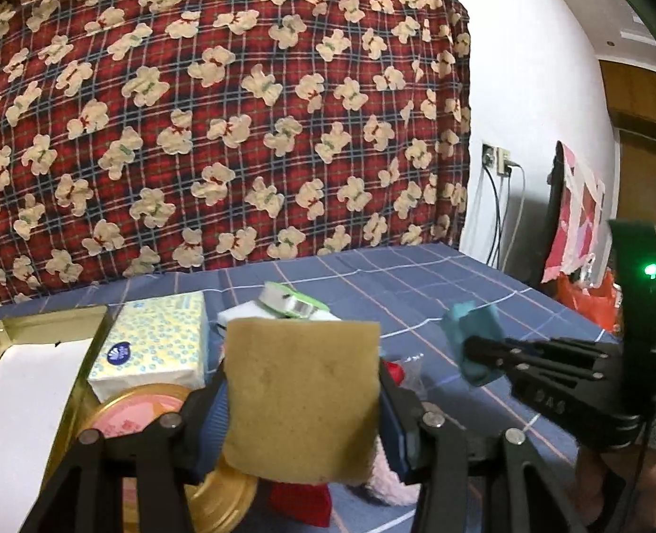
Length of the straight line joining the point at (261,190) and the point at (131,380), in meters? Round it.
0.41 meters or so.

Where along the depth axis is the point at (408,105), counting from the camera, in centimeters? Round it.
About 55 centimeters.

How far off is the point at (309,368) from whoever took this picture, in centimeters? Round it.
Approximately 9 centimeters.

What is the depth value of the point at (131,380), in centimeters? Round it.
The camera is 16 centimeters from the point at (131,380).

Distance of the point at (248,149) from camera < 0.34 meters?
no

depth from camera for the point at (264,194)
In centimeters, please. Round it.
Around 51 centimeters.

